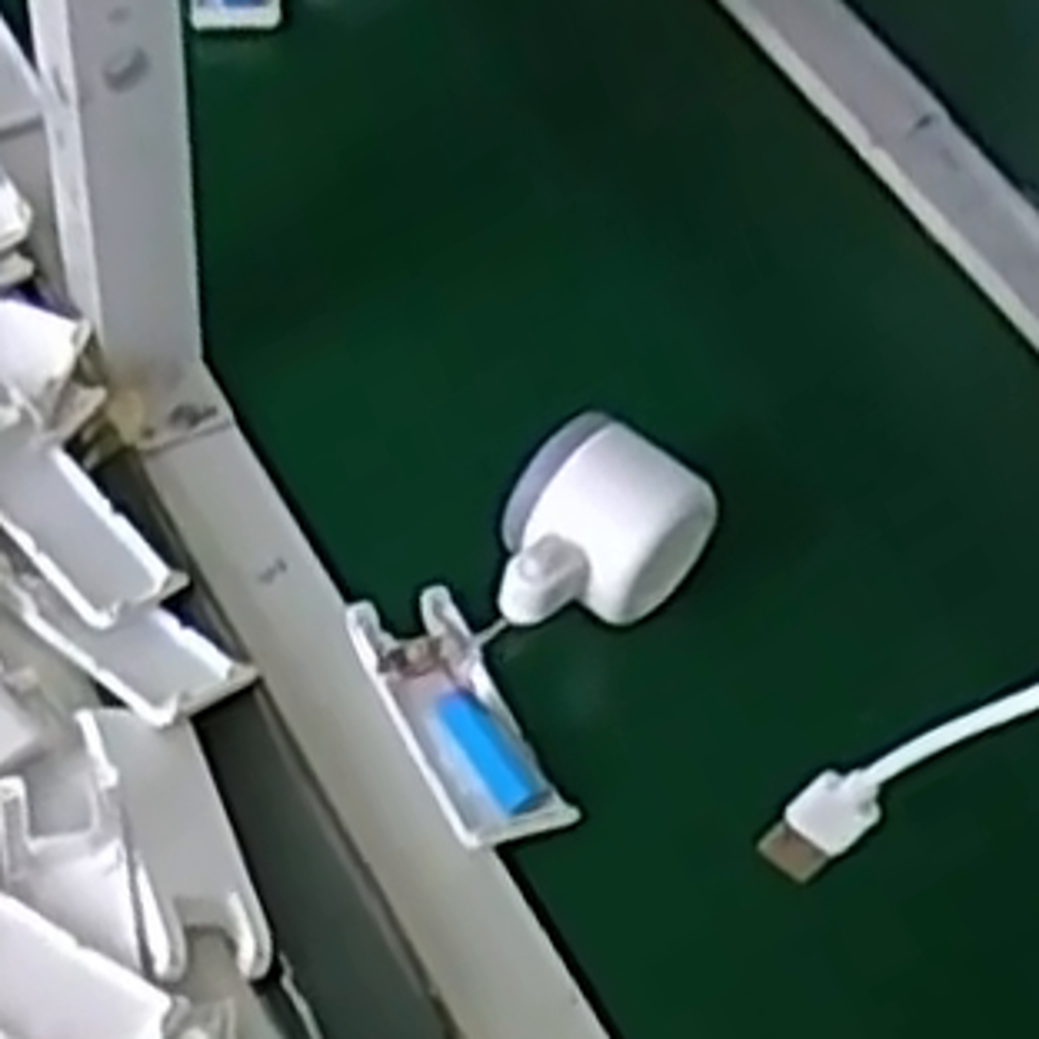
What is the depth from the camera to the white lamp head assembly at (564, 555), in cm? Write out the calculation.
Edge pixels: (410, 750), (714, 489)
True size parallel to the image plane ≈ 13.5 cm
Size in the image = √((714 − 410)² + (750 − 489)²) = 401 px
Focal length ≈ 2060 px
Distance from the camera = focal length × true size / size in the image = 2060 × 13.5 / 401 = 69.4 cm
